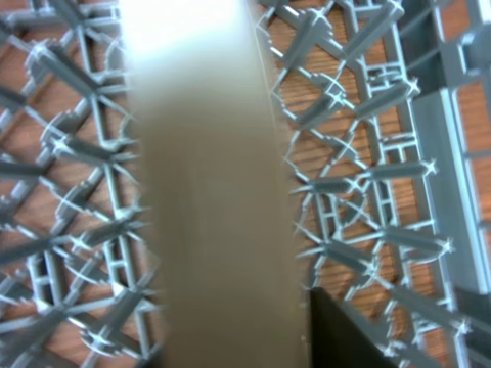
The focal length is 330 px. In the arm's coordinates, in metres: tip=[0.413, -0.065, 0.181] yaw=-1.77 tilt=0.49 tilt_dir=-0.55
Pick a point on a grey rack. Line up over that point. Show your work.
Grey rack: at (487, 318)
Spot straight below the gripper: (230, 232)
Offset right in the picture ≈ 0.196 m
Offset up in the picture ≈ -0.066 m
Picture right, in the arm's axes = (cos(yaw), sin(yaw)) = (cos(-1.77), sin(-1.77)) = (-0.198, -0.980)
Picture up, in the arm's axes = (-sin(yaw), cos(yaw)) = (0.980, -0.198)
Move = offset right × picture right + offset up × picture up = 0.196 × (-0.198, -0.980) + (-0.066) × (0.980, -0.198) = (-0.103, -0.179) m
Target = tip + move = (0.413, -0.065) + (-0.103, -0.179) = (0.310, -0.244) m
Length of the move = √((-0.103)² + (-0.179)²) = 0.207 m
Already lined up (within 0.02 m)? 0.207 ≥ 0.02, so no
